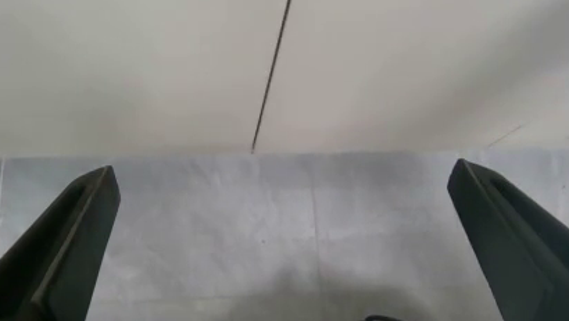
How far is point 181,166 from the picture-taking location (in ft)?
2.555

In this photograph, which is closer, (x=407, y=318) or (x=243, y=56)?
(x=243, y=56)

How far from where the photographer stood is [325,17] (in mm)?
348

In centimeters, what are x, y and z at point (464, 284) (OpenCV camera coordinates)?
(31.9, 22.0, 81.3)

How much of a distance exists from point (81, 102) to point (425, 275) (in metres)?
0.624

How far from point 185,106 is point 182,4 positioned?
16.7 centimetres

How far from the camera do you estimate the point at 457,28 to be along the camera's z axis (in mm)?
376

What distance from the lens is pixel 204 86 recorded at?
450 mm

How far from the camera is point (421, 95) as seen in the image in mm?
478

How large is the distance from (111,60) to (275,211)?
43.5cm

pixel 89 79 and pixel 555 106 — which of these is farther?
pixel 555 106

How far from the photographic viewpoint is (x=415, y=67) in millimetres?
427

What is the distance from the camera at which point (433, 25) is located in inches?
14.52

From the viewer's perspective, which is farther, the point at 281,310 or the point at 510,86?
the point at 281,310

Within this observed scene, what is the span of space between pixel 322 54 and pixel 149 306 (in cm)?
52.0

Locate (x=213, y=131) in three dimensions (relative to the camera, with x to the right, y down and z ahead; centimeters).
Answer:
(-8.8, -3.5, 55.9)

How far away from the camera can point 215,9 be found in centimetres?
33.8

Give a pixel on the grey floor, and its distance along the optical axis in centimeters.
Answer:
[268, 263], 76.2 centimeters
